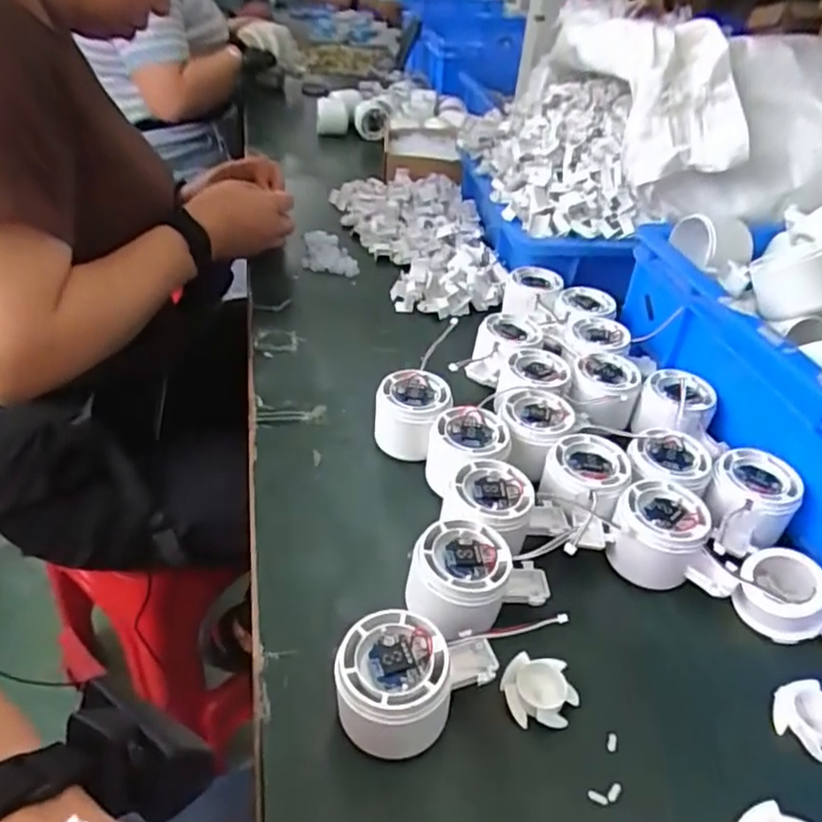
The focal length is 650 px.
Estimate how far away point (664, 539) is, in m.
0.414
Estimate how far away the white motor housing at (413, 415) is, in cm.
51.5
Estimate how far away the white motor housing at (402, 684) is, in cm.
34.4
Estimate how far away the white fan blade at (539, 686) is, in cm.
36.8
